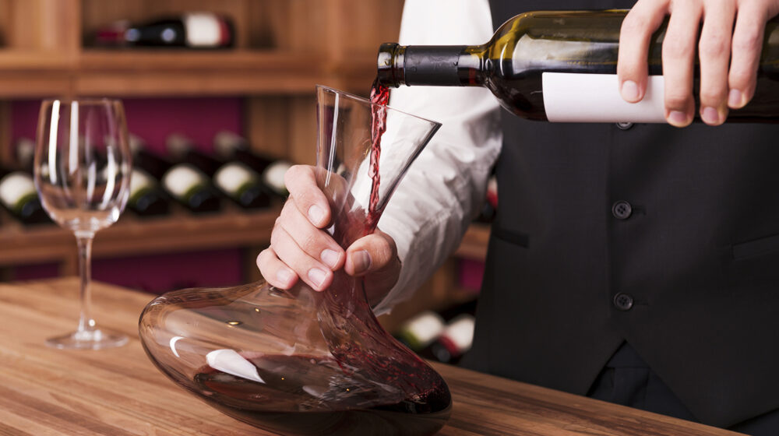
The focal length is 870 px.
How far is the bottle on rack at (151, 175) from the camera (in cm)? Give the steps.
Opposite edges: (142, 139), (139, 216)
Real size ≈ 18.1 cm
Apparent size = sqrt((142 - 139)^2 + (216 - 139)^2) = 77 px
Depth = focal length * real size / apparent size = 870 * 18.1 / 77 = 204.5 cm
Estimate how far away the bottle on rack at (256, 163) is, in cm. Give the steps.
Opposite edges: (213, 142), (287, 191)
Real size ≈ 23.3 cm
Apparent size = sqrt((287 - 213)^2 + (191 - 142)^2) = 89 px
Depth = focal length * real size / apparent size = 870 * 23.3 / 89 = 227.8 cm
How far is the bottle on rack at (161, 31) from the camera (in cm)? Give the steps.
Opposite edges: (86, 35), (235, 35)
Real size ≈ 36.3 cm
Apparent size = 235 - 86 = 149 px
Depth = focal length * real size / apparent size = 870 * 36.3 / 149 = 212.0 cm
